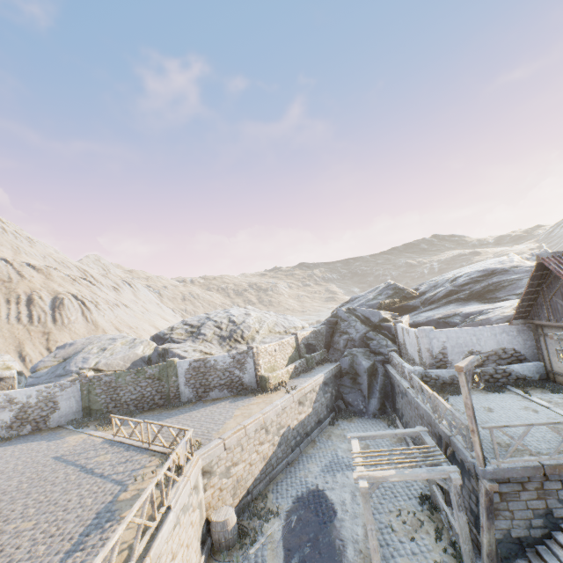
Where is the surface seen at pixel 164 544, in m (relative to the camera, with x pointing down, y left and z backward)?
(7.52, 3.33, -8.04)

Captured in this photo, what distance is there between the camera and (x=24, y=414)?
63.1ft

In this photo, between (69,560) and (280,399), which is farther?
(280,399)

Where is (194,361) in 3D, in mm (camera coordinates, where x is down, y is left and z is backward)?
(5848, 6296, -20453)

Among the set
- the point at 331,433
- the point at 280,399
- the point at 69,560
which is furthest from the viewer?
the point at 331,433

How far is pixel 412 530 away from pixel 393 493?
207 cm

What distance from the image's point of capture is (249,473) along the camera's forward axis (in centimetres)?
1379

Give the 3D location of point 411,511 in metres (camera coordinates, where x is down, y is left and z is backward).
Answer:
(9.26, -5.23, -11.34)

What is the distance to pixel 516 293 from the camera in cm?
2325

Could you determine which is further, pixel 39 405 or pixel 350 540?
pixel 39 405

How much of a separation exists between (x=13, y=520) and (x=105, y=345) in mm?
17439

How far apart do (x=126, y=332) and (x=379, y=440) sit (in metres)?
44.7

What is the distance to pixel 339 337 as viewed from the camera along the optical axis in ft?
86.0

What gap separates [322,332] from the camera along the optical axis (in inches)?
1179

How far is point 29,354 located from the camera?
3566 cm

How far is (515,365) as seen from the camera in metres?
13.9

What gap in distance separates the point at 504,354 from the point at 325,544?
1217 cm

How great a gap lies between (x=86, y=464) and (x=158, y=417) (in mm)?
5255

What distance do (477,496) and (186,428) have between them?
1063 centimetres

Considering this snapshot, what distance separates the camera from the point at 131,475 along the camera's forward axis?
11.2m

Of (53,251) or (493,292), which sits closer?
(493,292)

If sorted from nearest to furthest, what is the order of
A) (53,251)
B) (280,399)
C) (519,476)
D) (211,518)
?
(519,476)
(211,518)
(280,399)
(53,251)

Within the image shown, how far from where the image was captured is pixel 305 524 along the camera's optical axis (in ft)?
37.9
